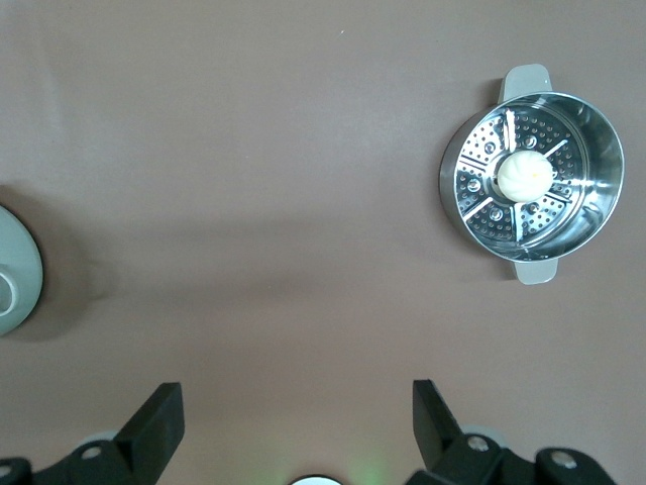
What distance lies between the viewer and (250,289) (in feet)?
2.150

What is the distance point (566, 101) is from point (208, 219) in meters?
0.560

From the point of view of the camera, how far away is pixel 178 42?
23.00 inches

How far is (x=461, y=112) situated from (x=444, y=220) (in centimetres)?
16.8

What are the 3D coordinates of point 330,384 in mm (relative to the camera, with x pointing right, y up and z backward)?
(9, -247, -686)

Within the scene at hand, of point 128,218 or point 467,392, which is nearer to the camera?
point 128,218

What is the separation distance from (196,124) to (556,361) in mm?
721

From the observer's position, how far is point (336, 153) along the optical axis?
61.2 cm

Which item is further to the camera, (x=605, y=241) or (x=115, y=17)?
(x=605, y=241)

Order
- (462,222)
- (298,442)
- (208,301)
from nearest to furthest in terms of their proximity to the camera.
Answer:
(462,222) < (208,301) < (298,442)

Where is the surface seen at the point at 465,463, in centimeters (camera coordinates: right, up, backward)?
(3.5, -5.5, -9.6)

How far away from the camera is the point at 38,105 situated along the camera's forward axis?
0.603m

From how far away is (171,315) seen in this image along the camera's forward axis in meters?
0.666

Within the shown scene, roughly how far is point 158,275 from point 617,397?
82.6 cm

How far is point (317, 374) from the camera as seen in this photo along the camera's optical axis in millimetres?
683

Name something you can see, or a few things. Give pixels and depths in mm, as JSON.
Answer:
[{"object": "pot", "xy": [15, 273], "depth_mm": 572}]

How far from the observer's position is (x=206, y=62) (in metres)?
0.589

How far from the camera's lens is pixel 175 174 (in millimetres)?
621
